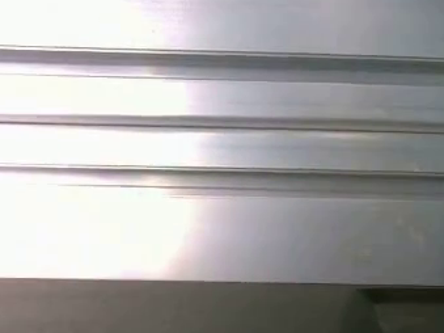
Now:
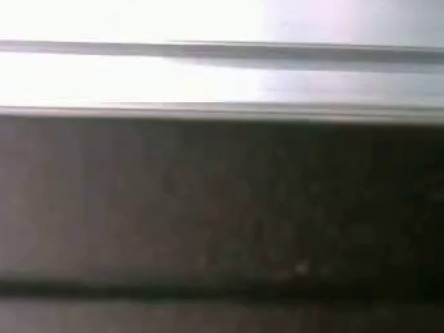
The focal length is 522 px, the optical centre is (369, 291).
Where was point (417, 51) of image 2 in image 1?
[406, 61]
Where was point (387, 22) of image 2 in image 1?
[373, 30]
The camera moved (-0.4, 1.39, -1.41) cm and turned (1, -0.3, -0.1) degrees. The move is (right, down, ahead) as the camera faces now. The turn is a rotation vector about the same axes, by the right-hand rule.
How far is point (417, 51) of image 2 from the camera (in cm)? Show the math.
In image 1: (406, 61)
Lens distortion: small
With the camera's turn undone = (406, 61) rotated by (-1, 0.3, 0.1) degrees = (409, 72)
Disparity in y = 72 − 51 = 21 px
Pixels from centre = 72 − 291 = -219 px
Depth = (focal length × move down − pixels from centre × move ahead) / disparity = (522 × 1.39 − (-219) × (-1.41)) / 21 = (725.58 − 308.79) / 21 = 416.79 / 21 = 19.8 cm
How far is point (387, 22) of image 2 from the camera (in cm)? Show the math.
In image 1: (373, 30)
Lens distortion: small
With the camera's turn undone = (373, 30) rotated by (-1, 0.3, 0.1) degrees = (376, 41)
Disparity in y = 41 − 22 = 19 px
Pixels from centre = 41 − 291 = -250 px
Depth = (focal length × move down − pixels from centre × move ahead) / disparity = (522 × 1.39 − (-250) × (-1.41)) / 19 = (725.58 − 352.5) / 19 = 373.08 / 19 = 19.6 cm
